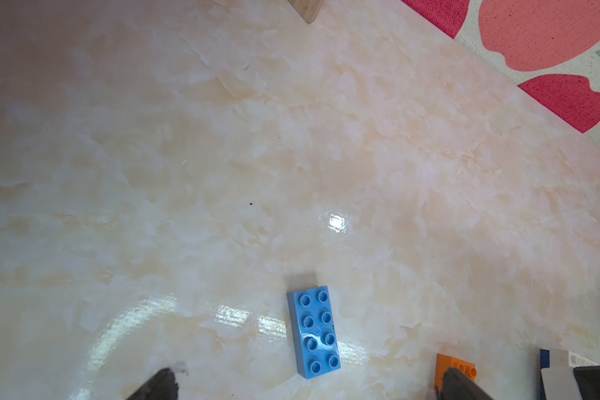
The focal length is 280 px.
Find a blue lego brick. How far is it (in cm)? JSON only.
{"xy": [309, 307], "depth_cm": 23.0}
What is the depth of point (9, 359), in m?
0.171
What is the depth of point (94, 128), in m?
0.216
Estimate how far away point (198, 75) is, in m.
0.259
